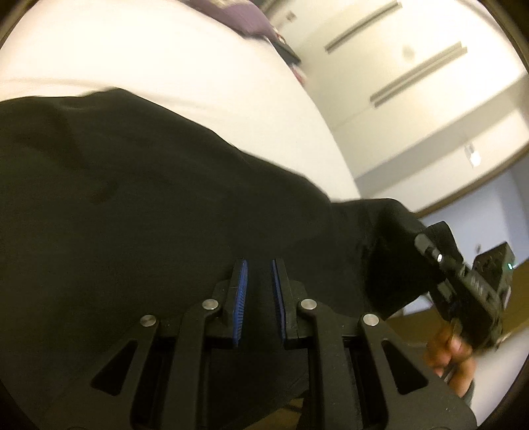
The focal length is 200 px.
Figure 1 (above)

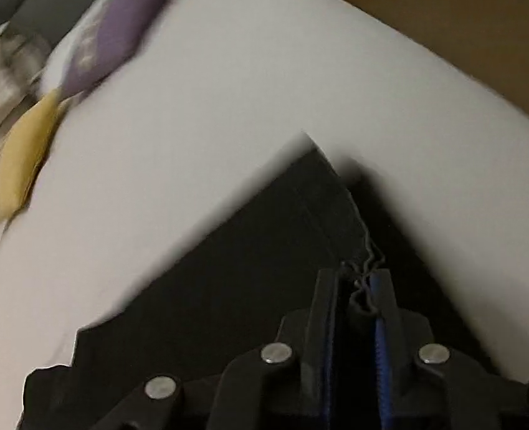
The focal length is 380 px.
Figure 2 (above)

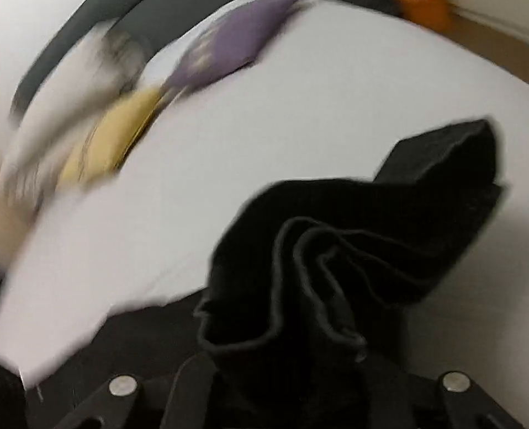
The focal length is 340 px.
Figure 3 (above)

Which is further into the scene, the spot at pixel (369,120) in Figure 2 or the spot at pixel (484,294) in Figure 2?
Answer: The more distant is the spot at pixel (369,120) in Figure 2.
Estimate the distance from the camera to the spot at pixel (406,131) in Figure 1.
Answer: That's 1.2 metres.
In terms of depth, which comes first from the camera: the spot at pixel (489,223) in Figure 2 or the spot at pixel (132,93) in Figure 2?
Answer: The spot at pixel (489,223) in Figure 2, it seems.
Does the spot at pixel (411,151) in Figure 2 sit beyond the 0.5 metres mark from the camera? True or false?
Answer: False
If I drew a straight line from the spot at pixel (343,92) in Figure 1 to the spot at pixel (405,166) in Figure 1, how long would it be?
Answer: It comes to 0.9 metres.
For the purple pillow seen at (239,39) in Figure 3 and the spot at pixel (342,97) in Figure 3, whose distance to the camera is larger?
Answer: The purple pillow seen at (239,39) in Figure 3 is further away.
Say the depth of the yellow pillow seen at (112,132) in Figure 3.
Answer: About 0.9 metres from the camera.
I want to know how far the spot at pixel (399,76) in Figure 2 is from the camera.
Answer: Estimated at 0.3 metres.
